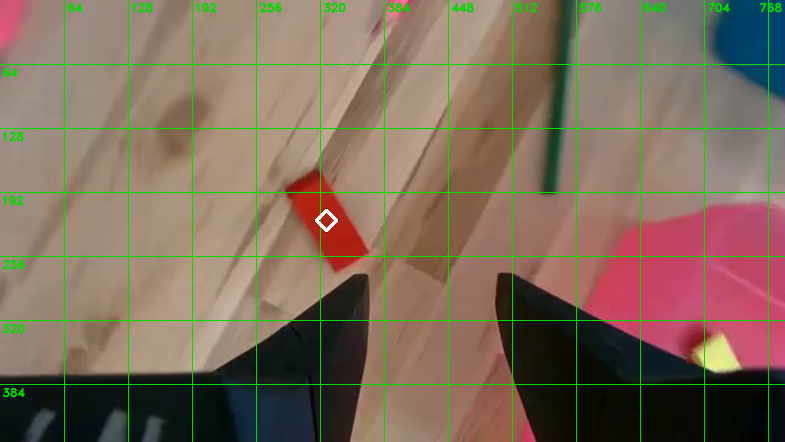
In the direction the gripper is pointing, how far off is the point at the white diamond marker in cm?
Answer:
9.0
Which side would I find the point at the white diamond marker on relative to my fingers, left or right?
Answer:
left
